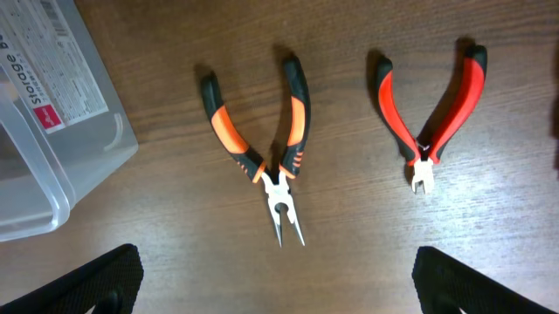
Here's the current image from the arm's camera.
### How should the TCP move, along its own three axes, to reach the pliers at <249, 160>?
In the end effector's own frame, reaching the pliers at <249, 160> takes a move of 23 mm left, 25 mm down and 130 mm forward.

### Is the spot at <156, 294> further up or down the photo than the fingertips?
In the photo, the spot at <156, 294> appears further down.

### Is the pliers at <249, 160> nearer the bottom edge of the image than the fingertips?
No.

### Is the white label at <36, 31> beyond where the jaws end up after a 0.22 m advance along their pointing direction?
no

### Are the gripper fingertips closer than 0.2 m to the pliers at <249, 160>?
yes

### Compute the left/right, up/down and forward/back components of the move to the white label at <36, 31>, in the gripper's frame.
Shift 146 mm left, 69 mm up and 112 mm forward.

